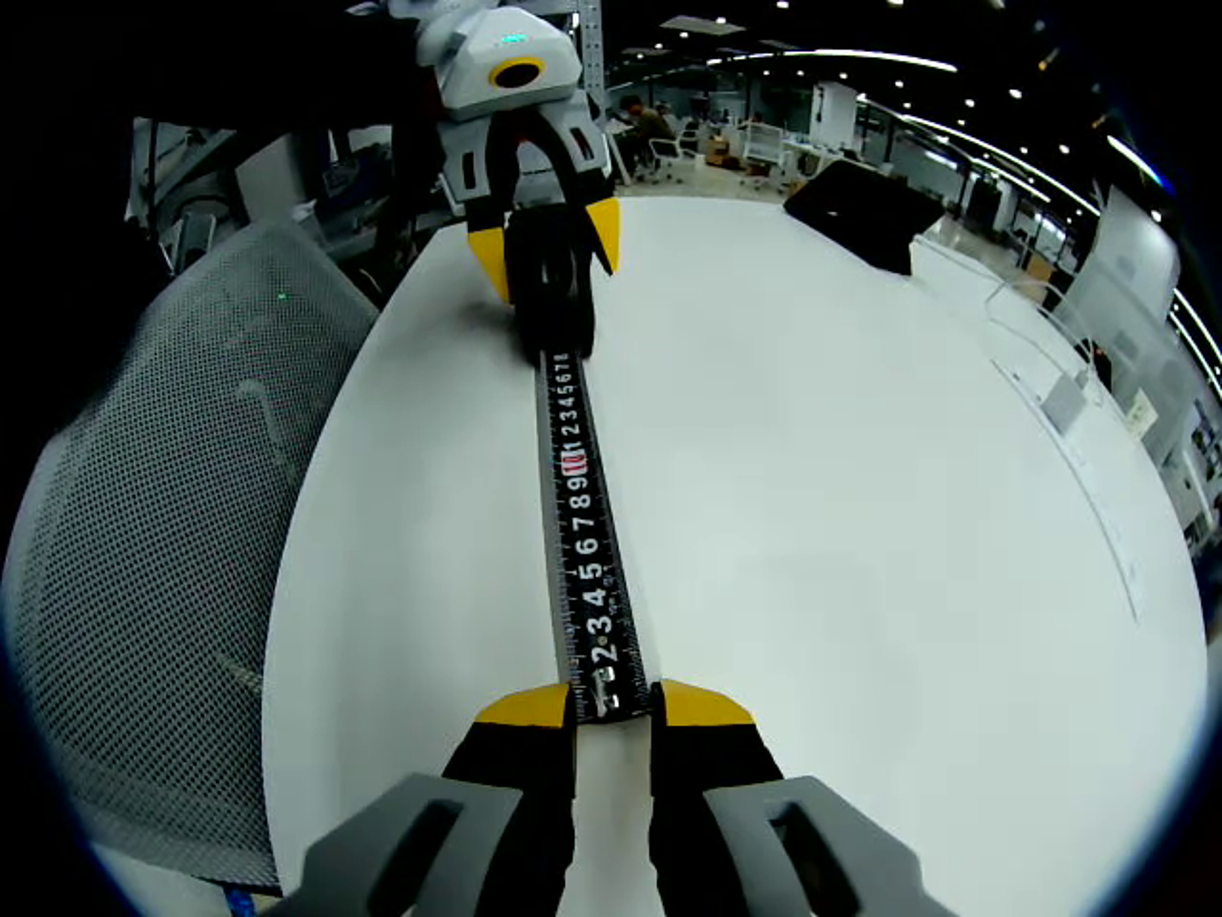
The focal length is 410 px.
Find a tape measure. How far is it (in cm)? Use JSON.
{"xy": [592, 602], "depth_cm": 13.7}
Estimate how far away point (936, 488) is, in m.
0.162
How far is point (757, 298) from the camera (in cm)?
27.2
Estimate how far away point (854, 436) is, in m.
0.181
